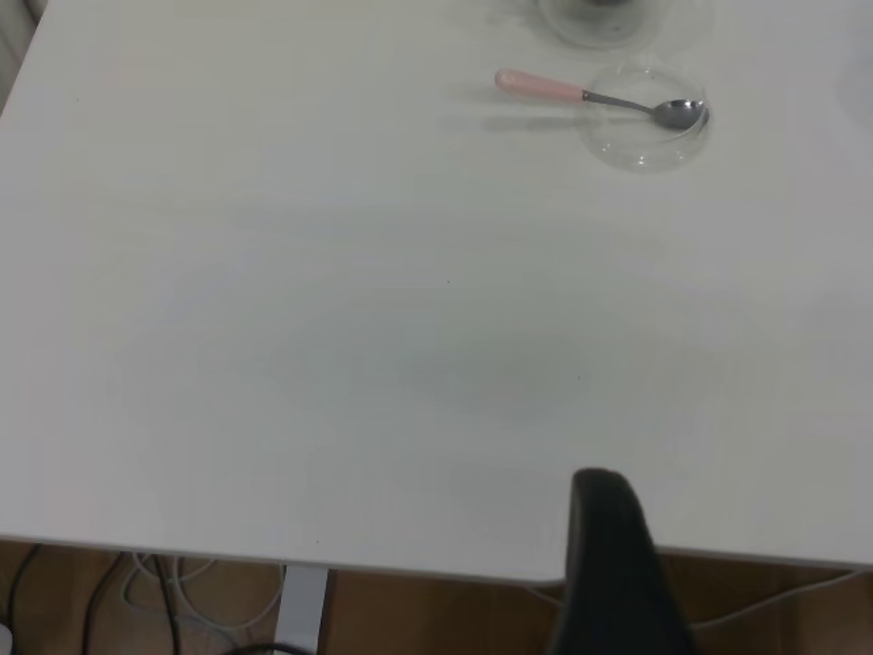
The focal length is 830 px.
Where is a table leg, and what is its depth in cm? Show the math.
Position in the image: (307, 607)
Opposite edges: (282, 604), (321, 610)
Size in pixels = √((321 − 282)² + (610 − 604)²) = 39 px
Physical size ≈ 5.5 cm
Depth = focal length × physical size / size in pixels = 830 × 5.5 / 39 = 117.1 cm
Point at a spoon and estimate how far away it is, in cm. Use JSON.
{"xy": [539, 86], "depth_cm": 58.1}
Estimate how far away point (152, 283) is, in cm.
51.7
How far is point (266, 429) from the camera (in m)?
0.47
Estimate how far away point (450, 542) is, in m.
0.45
